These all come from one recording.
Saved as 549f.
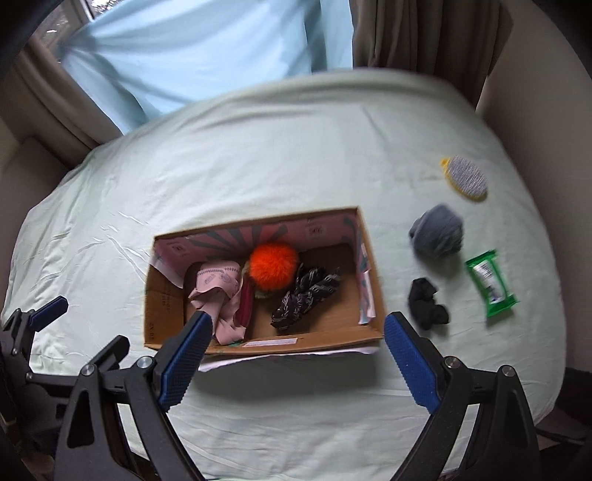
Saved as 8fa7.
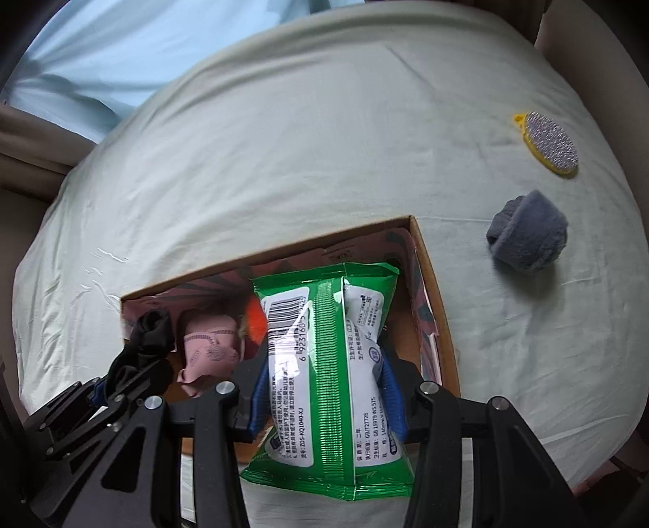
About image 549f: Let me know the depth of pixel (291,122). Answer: about 494 mm
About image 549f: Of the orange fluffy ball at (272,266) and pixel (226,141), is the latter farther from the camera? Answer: yes
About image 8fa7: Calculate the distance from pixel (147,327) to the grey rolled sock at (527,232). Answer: about 303 mm
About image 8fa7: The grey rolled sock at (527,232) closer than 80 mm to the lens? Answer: no
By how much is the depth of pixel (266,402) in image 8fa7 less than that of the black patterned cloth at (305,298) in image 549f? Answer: 222 mm
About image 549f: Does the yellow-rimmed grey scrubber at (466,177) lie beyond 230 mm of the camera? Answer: yes
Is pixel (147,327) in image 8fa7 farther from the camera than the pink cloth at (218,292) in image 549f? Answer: no
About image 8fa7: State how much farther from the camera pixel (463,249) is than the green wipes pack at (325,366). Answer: about 140 mm
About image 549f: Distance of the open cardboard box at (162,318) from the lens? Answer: about 293 mm
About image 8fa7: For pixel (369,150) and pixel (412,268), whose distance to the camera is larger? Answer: pixel (369,150)
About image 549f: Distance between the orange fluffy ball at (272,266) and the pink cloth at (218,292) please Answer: about 78 mm
